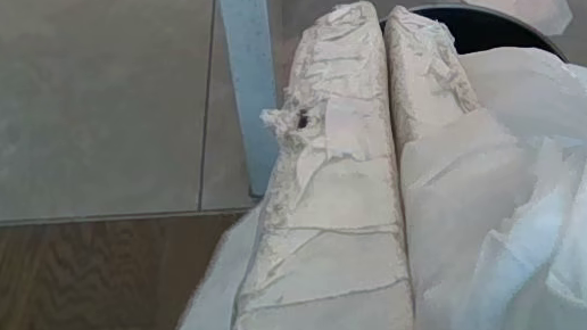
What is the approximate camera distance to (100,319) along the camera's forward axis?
815 millimetres

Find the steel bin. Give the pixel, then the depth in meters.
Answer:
(485,24), 0.635 meters

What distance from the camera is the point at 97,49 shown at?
105.3 cm

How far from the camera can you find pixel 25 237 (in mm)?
879

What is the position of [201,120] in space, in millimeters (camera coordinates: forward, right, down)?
(967, -119, -60)

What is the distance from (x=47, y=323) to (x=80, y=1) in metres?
0.518

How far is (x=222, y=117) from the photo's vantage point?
969mm

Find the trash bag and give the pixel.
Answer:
(542,196)

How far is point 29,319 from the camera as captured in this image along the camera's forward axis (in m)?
0.820

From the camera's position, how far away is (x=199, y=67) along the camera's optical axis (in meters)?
1.024

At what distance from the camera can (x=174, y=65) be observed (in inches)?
40.42

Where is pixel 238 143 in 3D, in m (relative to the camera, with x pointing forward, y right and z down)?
(0.940, -0.070, -0.028)

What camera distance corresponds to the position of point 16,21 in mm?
1099
